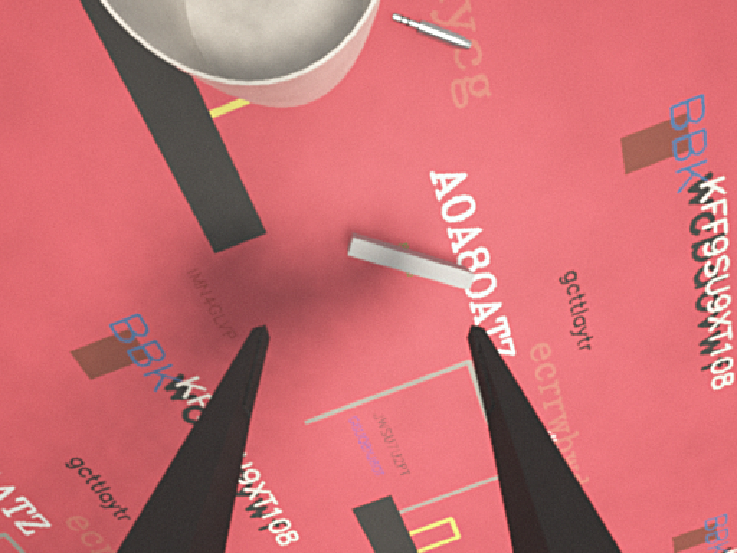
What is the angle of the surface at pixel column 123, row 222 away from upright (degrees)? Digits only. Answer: 90
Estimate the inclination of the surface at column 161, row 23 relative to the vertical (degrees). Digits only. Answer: 3
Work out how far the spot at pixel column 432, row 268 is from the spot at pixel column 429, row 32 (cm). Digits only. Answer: 12.0
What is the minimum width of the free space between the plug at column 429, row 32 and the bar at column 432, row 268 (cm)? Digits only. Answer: 10.7
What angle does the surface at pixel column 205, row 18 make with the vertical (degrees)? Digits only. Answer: 90
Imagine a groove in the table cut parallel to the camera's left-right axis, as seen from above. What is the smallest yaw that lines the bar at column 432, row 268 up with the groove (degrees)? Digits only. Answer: 18
